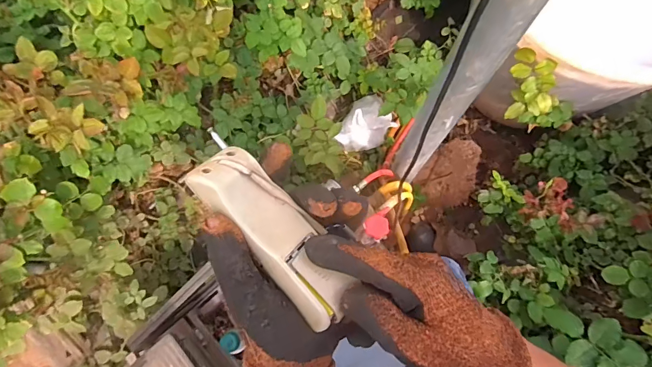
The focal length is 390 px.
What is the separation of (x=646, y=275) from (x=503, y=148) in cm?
75.3

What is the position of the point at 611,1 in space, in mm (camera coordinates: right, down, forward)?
(911, -578, 1248)

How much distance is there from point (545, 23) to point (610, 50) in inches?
12.07

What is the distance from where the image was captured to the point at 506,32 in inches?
18.98

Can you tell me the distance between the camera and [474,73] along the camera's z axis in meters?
0.574

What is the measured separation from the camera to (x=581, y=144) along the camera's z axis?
118.4cm

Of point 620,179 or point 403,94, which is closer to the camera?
point 403,94

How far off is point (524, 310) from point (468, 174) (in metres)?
0.557

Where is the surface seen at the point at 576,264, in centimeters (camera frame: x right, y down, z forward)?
(68.7, 22.3, 107.4)

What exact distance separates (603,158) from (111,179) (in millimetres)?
1346

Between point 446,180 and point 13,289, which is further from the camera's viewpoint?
point 446,180

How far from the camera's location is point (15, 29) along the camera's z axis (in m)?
0.947

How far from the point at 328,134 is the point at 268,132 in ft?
0.644

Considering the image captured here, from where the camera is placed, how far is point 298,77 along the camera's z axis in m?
1.247

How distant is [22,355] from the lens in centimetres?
116.1

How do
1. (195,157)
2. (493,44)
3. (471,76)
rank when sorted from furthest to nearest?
(195,157) → (471,76) → (493,44)

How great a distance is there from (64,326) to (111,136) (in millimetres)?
670

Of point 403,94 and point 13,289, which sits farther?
point 403,94

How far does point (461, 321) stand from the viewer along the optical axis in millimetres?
252

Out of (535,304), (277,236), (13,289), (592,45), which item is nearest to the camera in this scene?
(277,236)

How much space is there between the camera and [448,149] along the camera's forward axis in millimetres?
1380

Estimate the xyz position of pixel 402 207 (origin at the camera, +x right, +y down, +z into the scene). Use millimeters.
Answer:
(210, 66, 1079)

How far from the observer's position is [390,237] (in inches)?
42.84
